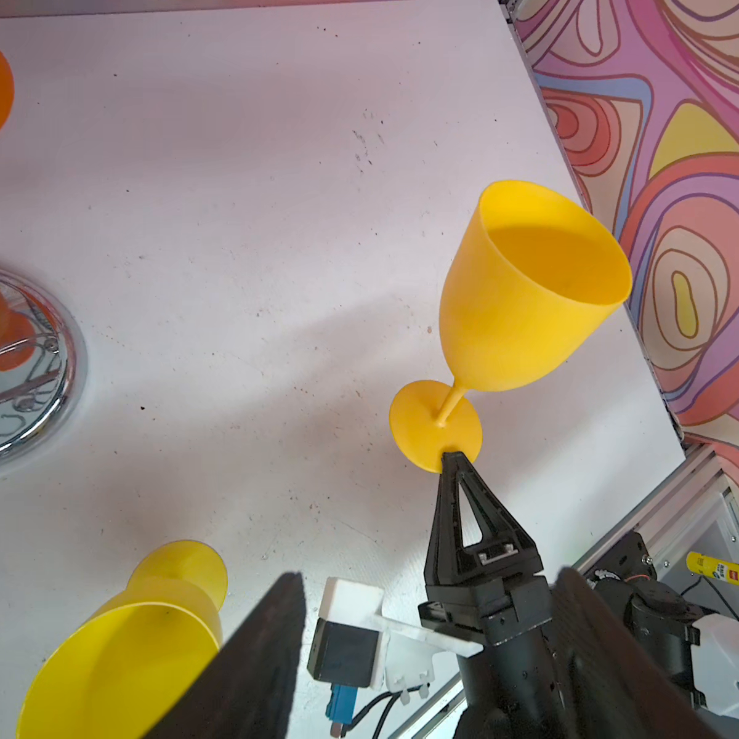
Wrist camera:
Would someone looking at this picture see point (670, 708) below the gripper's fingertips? Yes.
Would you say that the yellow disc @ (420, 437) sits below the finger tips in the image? No.
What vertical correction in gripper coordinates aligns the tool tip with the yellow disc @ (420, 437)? Down by 91 millimeters.
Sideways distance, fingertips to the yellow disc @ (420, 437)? Right by 2 millimeters.
